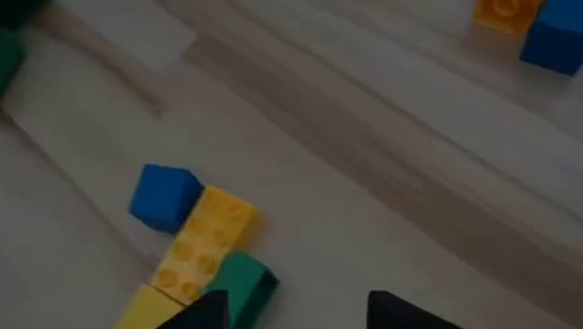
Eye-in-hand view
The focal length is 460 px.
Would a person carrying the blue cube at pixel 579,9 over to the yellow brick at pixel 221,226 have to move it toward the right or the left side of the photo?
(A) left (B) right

A

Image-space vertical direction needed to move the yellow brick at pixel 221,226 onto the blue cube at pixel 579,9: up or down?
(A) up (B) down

A

